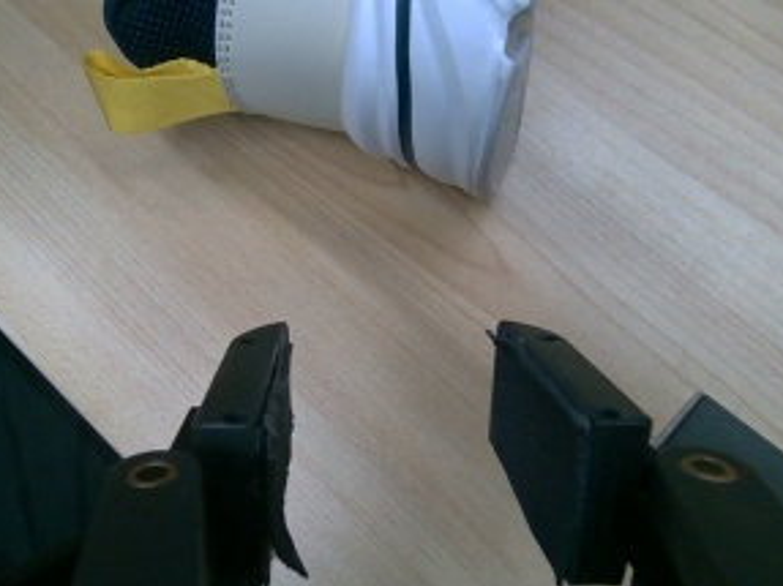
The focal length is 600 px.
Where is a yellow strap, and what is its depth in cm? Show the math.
Pixel: (167, 94)
Edge pixels: (96, 92), (225, 92)
Size in the image = 225 - 96 = 129 px
Real size ≈ 3.4 cm
Distance = focal length * real size / size in the image = 600 * 3.4 / 129 = 15.8 cm
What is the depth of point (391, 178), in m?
0.180
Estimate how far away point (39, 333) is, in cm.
19.0
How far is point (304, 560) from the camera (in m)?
0.172
